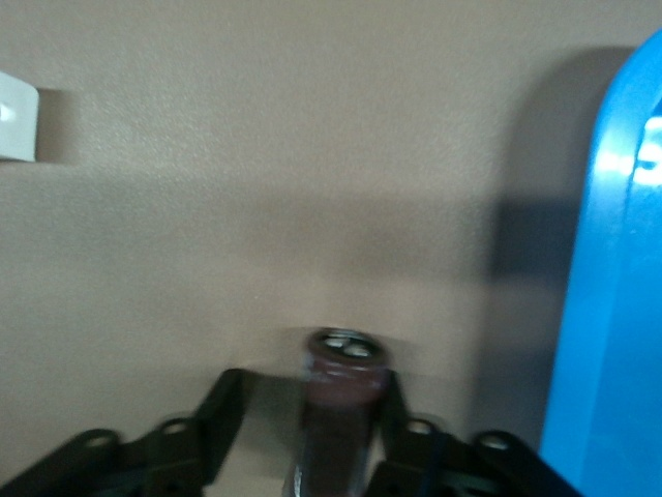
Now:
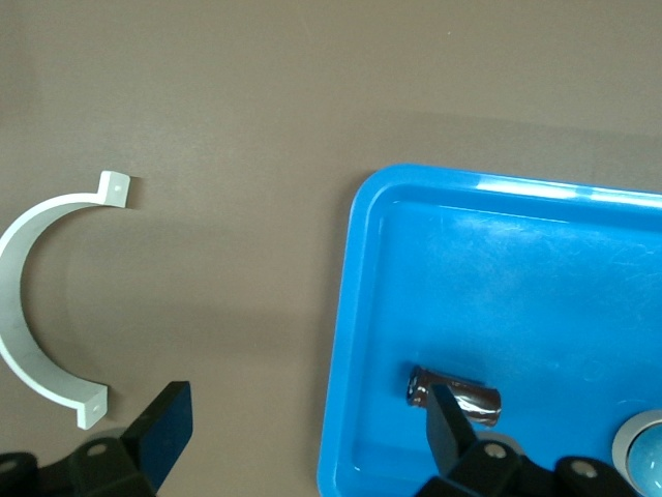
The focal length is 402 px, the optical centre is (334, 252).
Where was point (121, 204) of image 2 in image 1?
[23, 153]
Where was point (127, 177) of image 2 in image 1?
[31, 90]
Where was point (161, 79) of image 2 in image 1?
out of view
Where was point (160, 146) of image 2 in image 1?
[102, 14]
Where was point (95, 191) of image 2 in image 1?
out of view
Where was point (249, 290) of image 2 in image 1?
[322, 322]
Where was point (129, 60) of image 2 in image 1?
out of view
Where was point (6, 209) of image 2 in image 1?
out of view
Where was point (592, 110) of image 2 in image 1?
out of view
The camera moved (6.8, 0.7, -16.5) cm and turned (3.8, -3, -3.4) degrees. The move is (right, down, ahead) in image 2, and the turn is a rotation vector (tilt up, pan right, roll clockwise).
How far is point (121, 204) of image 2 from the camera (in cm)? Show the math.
Match in image 1: (23, 153)
Lens distortion: small
Corrected for the turn = (23, 153) rotated by (-3.8, 3, 3.4) degrees = (65, 167)
Disparity in x = 65 - 121 = -56 px
Pixels from centre = 65 - 334 = -269 px
Depth = (focal length * move right - pixels from centre * move ahead) / disparity = (402 * 6.8 - (-269) * (-16.5)) / (-56) = (2733.6 - 4438.5) / (-56) = -1704.9 / (-56) = 30.4 cm
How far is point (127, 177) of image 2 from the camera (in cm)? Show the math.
Match in image 1: (31, 90)
Lens distortion: small
Corrected for the turn = (31, 90) rotated by (-3.8, 3, 3.4) degrees = (78, 109)
Disparity in y = 109 - 177 = -68 px
Pixels from centre = 109 - 252 = -143 px
Depth = (focal length * move down - pixels from centre * move ahead) / disparity = (402 * 0.7 - (-143) * (-16.5)) / (-68) = (281.4 - 2359.5) / (-68) = -2078.1 / (-68) = 30.6 cm
